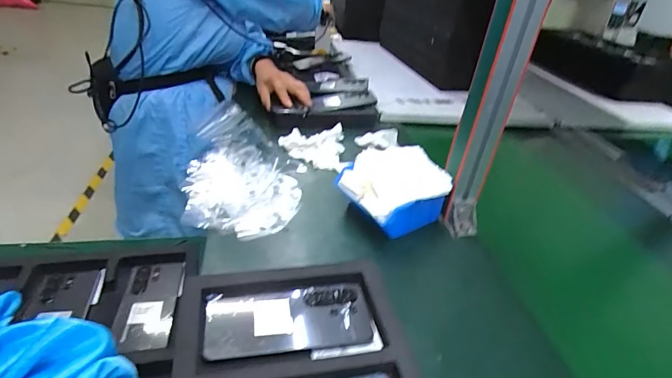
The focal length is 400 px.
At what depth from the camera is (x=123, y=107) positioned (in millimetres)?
918

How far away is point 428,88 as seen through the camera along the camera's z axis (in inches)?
44.17

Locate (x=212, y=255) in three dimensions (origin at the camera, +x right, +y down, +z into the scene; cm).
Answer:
(-16.7, 8.9, 53.9)

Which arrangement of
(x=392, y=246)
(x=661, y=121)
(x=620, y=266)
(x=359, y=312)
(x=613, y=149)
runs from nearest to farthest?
(x=359, y=312) → (x=392, y=246) → (x=613, y=149) → (x=661, y=121) → (x=620, y=266)

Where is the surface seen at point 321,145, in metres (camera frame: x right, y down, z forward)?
(-0.028, -0.083, 0.765)

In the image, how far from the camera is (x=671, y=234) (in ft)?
4.283

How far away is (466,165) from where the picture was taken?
0.572 m

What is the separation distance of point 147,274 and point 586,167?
0.947m

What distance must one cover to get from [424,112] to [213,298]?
0.738 meters

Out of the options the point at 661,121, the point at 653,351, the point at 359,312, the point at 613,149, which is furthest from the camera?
the point at 653,351

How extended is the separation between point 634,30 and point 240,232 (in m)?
2.629

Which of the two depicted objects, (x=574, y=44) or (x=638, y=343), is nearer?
(x=638, y=343)

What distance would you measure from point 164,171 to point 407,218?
0.682 meters

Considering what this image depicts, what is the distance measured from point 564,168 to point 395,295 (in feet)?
2.234

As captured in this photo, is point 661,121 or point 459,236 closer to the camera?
point 459,236

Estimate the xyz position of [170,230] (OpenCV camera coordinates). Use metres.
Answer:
(-0.437, 0.110, 1.055)

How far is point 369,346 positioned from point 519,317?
0.675 ft

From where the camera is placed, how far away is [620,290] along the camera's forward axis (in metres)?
1.368

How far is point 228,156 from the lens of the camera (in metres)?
0.670

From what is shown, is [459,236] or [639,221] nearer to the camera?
[459,236]

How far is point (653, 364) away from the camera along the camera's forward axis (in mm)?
1210

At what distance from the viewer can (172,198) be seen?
40.00 inches

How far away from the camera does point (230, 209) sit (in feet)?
1.979
